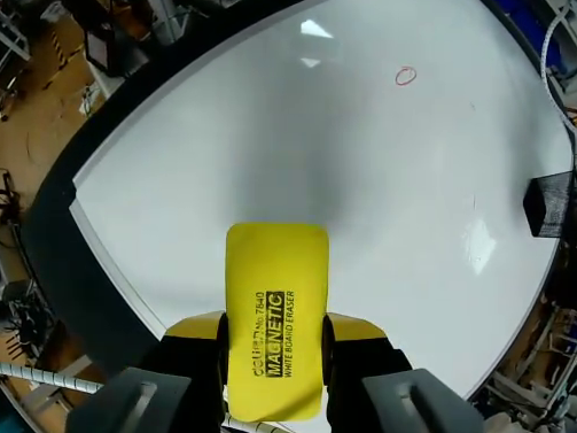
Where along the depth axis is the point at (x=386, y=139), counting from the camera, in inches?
8.4 in
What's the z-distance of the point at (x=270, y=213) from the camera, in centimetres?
20.3 cm
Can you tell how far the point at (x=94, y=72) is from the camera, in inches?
24.1 in
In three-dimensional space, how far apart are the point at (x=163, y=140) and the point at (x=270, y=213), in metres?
0.122 m
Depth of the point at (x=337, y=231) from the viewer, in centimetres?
20.7 cm
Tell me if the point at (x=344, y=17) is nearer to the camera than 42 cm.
yes
